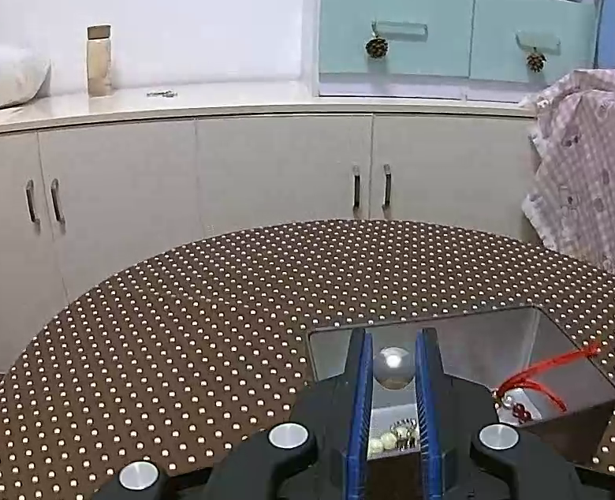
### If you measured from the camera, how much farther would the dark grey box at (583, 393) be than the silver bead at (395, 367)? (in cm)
Something like 8.1 cm.

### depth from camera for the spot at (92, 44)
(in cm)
Depth: 116.4 cm.

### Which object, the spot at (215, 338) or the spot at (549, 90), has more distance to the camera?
Probably the spot at (549, 90).

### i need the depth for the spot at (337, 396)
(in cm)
9.2 cm or so.

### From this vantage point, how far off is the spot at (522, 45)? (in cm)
Depth: 104.1 cm.

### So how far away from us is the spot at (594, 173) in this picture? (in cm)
93.1 cm or so.

